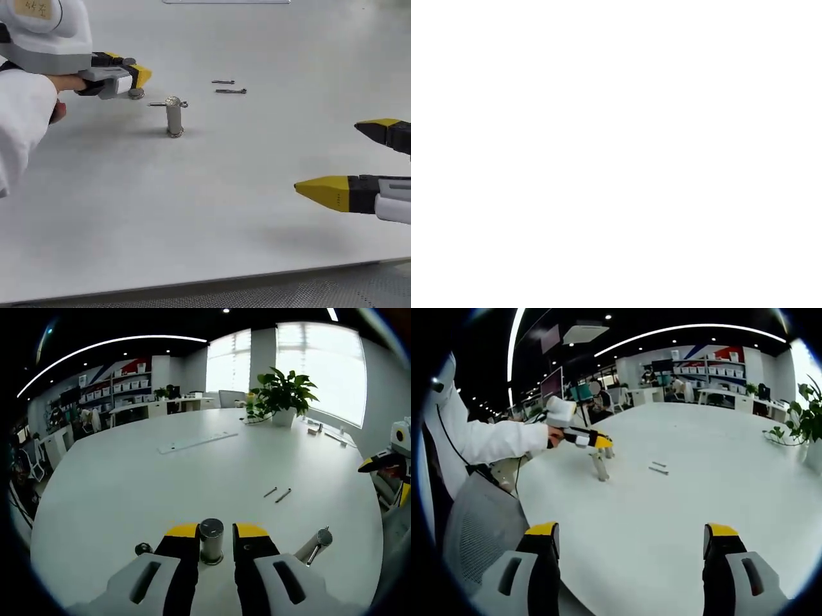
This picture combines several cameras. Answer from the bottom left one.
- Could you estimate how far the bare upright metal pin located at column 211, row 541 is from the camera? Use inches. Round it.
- 4 inches.
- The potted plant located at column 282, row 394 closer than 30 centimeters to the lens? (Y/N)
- N.
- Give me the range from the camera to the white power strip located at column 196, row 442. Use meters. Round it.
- 0.42 meters.
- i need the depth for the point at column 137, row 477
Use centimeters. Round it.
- 25 centimeters.
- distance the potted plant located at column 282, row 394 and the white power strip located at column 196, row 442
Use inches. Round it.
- 22 inches.
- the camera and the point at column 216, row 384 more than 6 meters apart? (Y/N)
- N.
